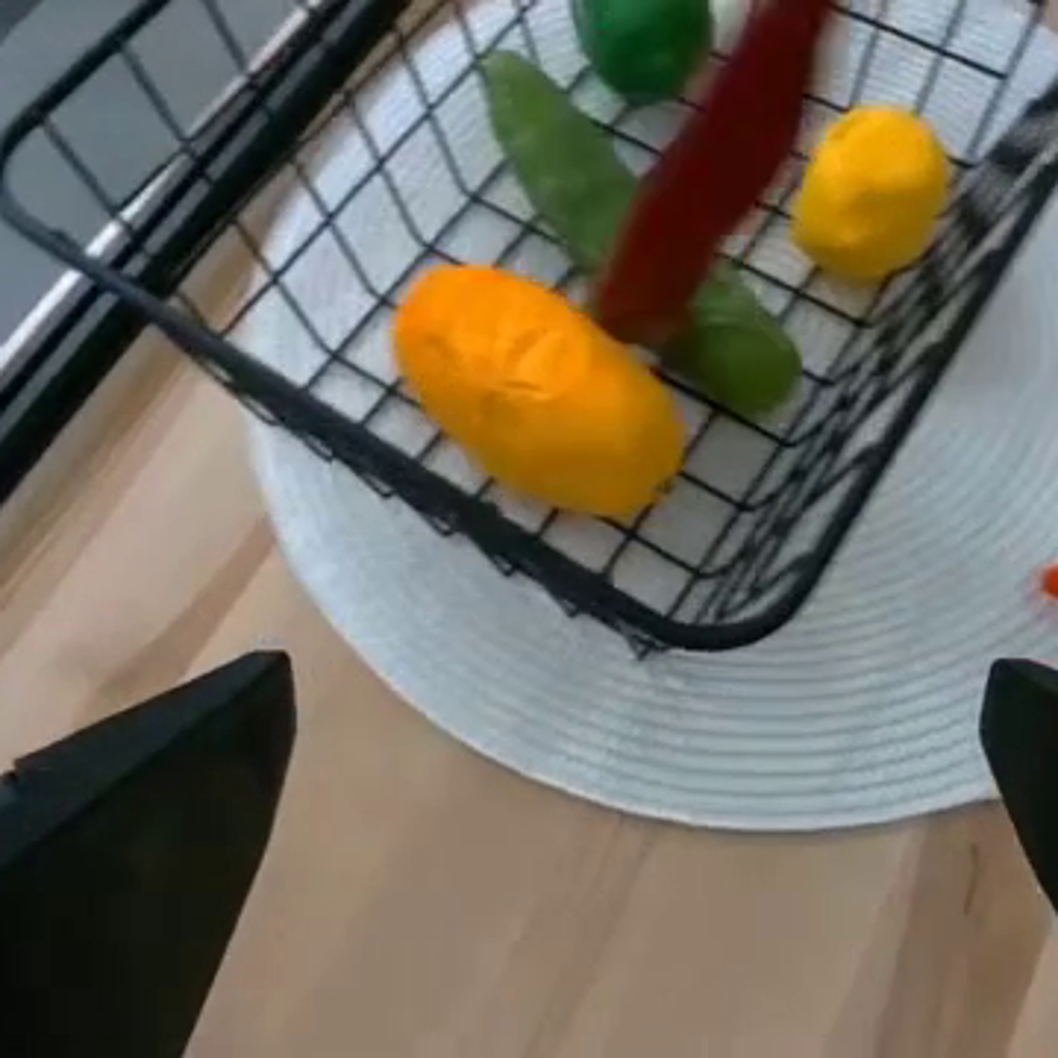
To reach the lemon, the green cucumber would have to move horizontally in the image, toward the right.
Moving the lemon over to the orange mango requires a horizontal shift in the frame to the left.
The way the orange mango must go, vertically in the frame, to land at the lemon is up.
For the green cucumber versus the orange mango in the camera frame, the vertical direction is up.
